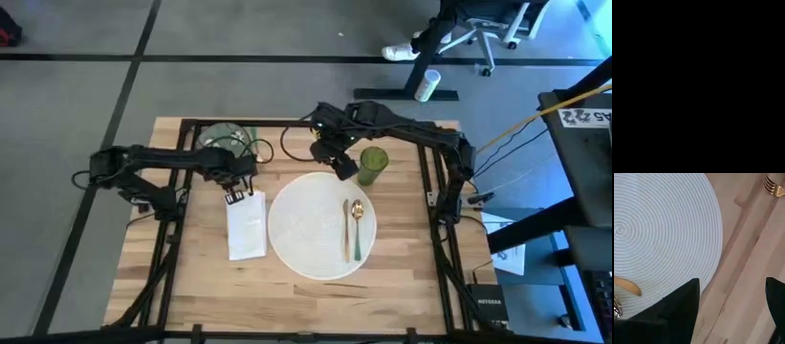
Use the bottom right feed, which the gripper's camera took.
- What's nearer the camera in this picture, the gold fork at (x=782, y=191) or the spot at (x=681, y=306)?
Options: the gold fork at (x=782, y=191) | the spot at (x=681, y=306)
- the spot at (x=681, y=306)
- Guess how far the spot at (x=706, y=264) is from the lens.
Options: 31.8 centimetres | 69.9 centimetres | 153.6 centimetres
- 31.8 centimetres
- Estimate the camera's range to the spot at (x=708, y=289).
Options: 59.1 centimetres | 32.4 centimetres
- 32.4 centimetres
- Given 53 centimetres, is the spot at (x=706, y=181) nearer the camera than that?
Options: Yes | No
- Yes
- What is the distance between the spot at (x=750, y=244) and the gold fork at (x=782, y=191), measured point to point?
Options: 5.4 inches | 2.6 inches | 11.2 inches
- 5.4 inches
